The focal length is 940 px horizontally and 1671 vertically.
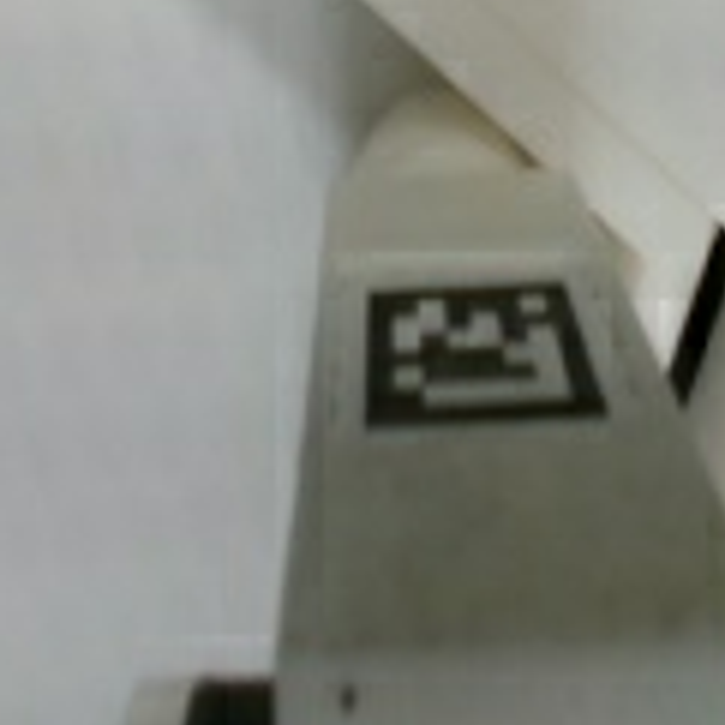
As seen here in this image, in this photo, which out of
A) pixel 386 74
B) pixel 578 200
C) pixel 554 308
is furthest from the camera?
pixel 386 74

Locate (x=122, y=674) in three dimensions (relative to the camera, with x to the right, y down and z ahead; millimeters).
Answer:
(-39, 29, 163)

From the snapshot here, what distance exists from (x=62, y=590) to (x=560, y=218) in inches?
3.73

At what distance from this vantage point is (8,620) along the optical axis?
6.38 inches

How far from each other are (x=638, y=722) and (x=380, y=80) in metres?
0.091

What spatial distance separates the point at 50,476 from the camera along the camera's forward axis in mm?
157

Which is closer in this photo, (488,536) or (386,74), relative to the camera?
(488,536)

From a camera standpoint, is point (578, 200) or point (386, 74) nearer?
point (578, 200)

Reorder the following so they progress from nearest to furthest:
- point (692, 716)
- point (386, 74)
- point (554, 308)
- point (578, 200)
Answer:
point (692, 716), point (554, 308), point (578, 200), point (386, 74)

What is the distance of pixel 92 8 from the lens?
14.3 cm

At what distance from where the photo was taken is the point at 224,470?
155 millimetres

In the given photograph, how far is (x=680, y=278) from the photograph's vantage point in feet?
0.393

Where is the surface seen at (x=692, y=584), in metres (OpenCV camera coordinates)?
(0.022, 0.008, 0.063)

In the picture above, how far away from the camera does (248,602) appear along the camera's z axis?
0.522 feet

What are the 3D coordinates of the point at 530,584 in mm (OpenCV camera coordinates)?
(11, 8, 64)

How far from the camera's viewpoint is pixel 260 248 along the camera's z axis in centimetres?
14.8

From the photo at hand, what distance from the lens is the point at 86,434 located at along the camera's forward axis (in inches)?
6.12

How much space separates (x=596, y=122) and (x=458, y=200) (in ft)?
0.068

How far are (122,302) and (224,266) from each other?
16 mm

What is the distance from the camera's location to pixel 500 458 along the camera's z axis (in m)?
0.073

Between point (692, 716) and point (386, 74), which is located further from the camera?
point (386, 74)

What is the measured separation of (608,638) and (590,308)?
0.032 meters

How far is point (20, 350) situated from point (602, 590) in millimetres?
115
